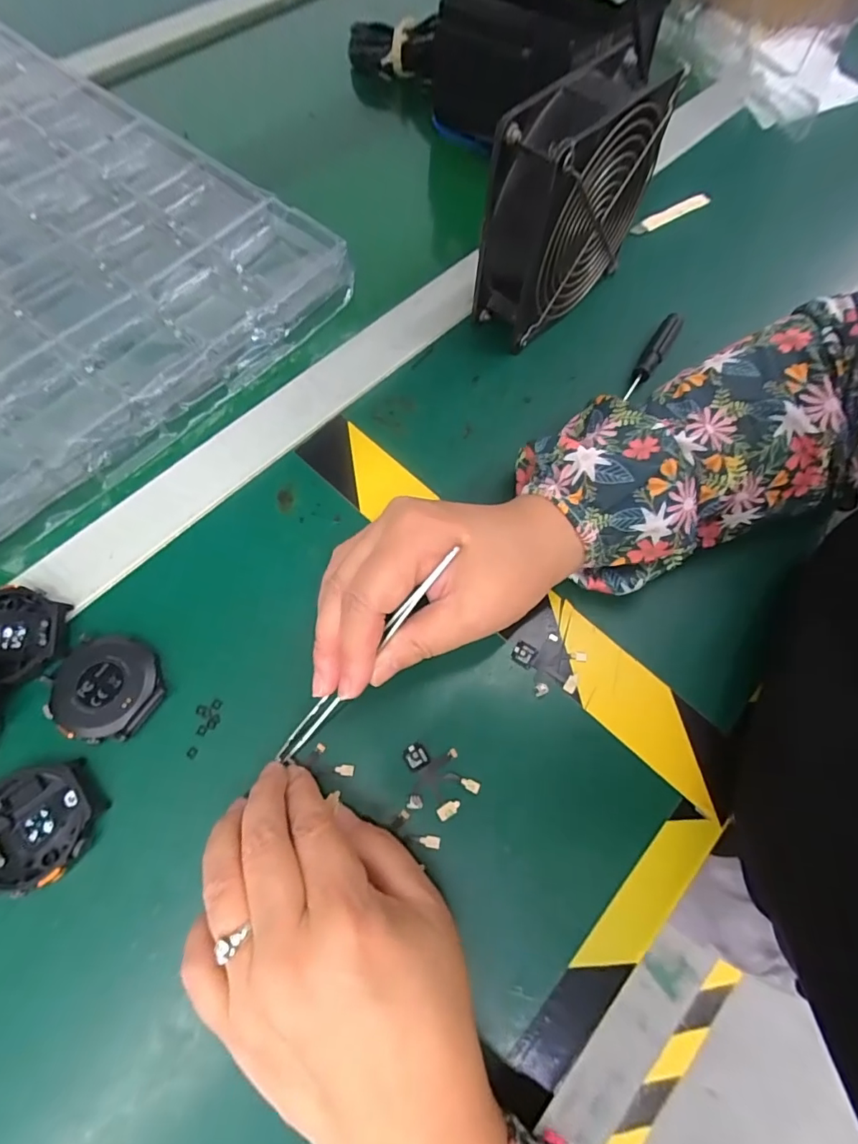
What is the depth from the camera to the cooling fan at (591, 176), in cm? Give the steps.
Edges: (636, 44), (514, 348)
Real size across the view ≈ 20.4 cm
Size in the image = √((636 − 514)² + (348 − 44)²) = 328 px
Focal length ≈ 500 px
Depth = focal length × real size / size in the image = 500 × 20.4 / 328 = 31.1 cm
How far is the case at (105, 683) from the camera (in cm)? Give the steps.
Edges: (50, 689), (166, 689)
Real size across the view ≈ 5.7 cm
Size in the image = 166 − 50 = 116 px
Depth = focal length × real size / size in the image = 500 × 5.7 / 116 = 24.6 cm
